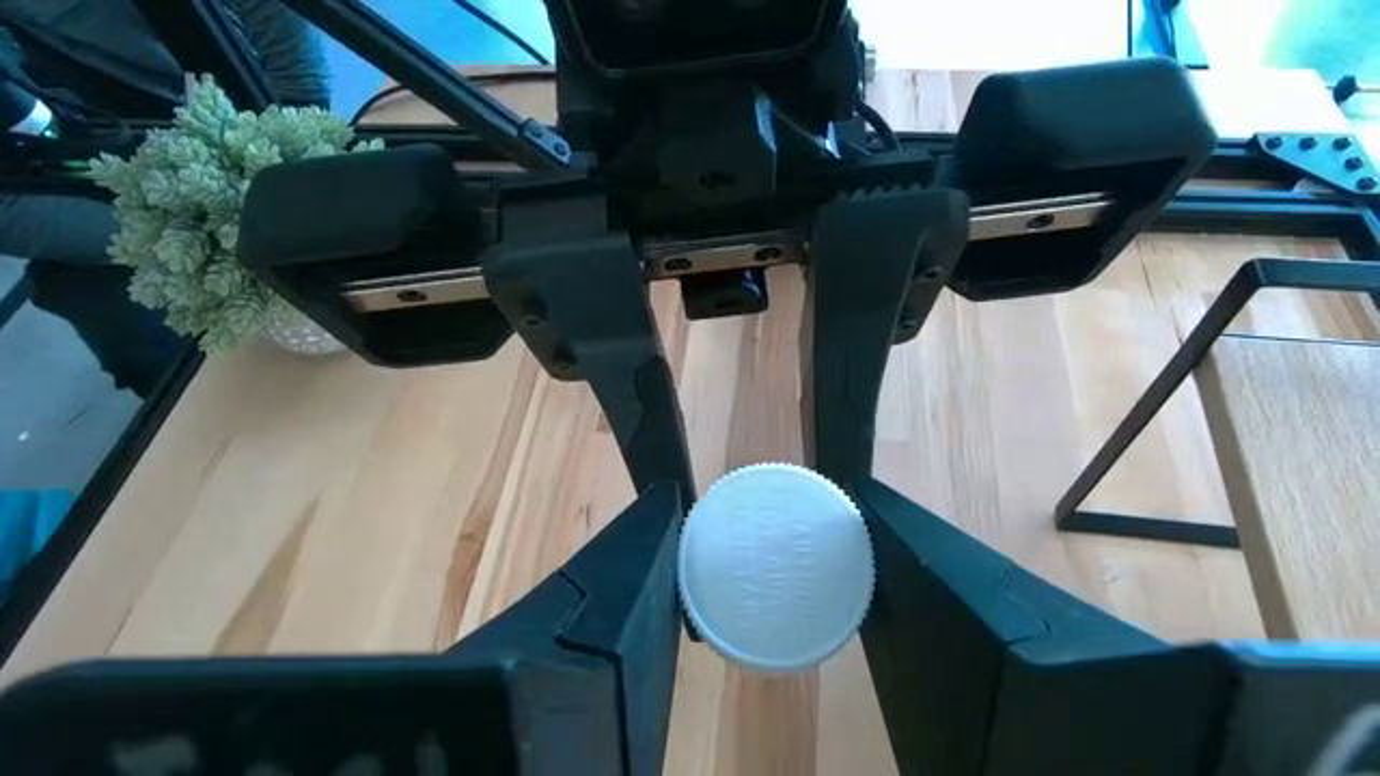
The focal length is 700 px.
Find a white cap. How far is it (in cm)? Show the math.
Position in the image: (779, 565)
Endpoints: (776, 464), (776, 669)
Apparent size = 669 − 464 = 205 px
Real size ≈ 2.6 cm
Distance from the camera = focal length × real size / apparent size = 700 × 2.6 / 205 = 8.9 cm
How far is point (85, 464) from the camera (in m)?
1.434
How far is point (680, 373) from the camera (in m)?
0.421
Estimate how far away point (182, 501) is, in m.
0.394
